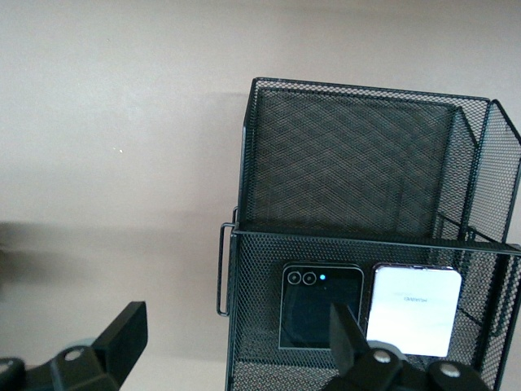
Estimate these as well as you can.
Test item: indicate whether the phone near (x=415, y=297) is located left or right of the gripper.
right
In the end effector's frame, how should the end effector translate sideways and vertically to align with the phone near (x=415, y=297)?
Move 147mm right and 42mm down.
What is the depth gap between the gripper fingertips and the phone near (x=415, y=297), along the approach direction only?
About 106mm, forward only.
